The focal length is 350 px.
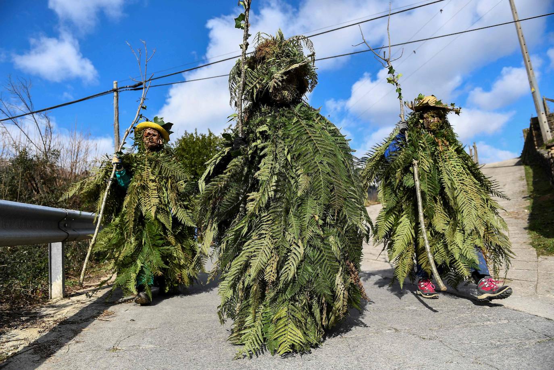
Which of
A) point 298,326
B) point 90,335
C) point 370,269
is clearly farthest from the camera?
point 370,269

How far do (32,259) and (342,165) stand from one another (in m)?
4.62

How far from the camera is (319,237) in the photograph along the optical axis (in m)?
2.50

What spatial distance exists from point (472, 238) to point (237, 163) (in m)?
2.58

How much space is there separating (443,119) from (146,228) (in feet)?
12.3

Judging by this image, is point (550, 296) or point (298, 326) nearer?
point (298, 326)

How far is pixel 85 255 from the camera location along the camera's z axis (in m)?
6.08

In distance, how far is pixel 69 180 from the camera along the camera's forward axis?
8.26 metres

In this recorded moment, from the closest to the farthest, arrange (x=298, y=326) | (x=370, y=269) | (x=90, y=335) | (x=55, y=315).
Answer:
(x=298, y=326) → (x=90, y=335) → (x=55, y=315) → (x=370, y=269)

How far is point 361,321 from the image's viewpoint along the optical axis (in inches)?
125

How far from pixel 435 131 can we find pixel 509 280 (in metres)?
2.17

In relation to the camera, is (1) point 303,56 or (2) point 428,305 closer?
(1) point 303,56

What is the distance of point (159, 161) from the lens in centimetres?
435

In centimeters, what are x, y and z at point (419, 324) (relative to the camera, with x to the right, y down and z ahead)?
(123, 121, 304)

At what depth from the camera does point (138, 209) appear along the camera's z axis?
4176 mm

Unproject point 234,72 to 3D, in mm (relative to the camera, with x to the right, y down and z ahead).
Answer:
(-380, -1009, 3152)

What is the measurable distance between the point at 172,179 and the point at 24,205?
1.51 meters

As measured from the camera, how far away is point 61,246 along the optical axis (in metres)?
4.44

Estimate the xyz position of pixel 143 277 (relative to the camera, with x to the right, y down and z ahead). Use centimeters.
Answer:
(-155, 107, 406)

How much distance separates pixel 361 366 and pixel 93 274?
5.20 meters

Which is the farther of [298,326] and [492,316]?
[492,316]

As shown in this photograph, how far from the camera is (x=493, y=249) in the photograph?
12.2 feet

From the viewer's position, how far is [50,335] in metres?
2.97
